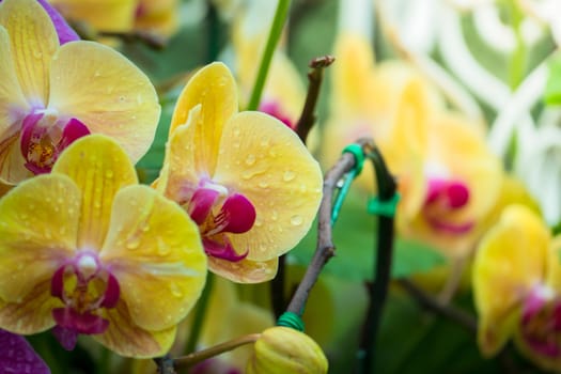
What's the physical length of the pink flower center at (82, 297)? (in cm) Tell me briefly.
Probably 3 cm.
Tell me the actual length of the teal clip at (348, 177). (in cm) Tell me briefly.
My estimate is 3 cm.
What would you say the width of the pink flower center at (82, 297) is? (in cm) Tell me briefly.
Roughly 2 cm.
Is the orchid petal at (269, 182) more than 2.5 cm wide, edge to edge? True or false?
true
Please report the distance between the lens and the pink flower center at (82, 297). (in cm) Tell me briefly.
Depth: 45 cm.
